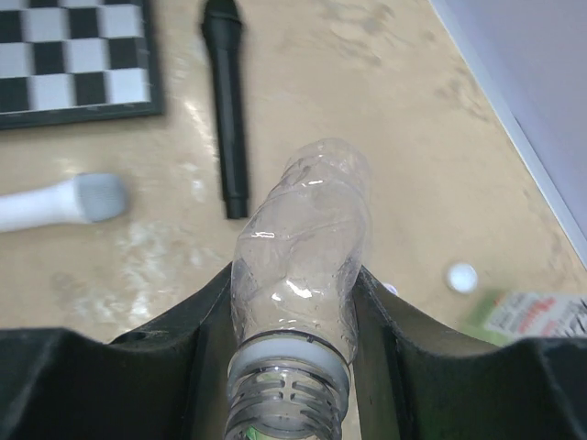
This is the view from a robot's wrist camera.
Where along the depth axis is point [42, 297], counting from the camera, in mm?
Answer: approx. 347 millimeters
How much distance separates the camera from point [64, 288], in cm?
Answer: approx. 35.1 centimeters
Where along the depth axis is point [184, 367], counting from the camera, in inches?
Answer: approx. 2.7 inches
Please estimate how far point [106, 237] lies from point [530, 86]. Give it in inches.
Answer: approx. 19.6 inches
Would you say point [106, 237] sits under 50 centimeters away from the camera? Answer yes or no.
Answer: yes
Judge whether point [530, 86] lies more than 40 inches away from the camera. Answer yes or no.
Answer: no
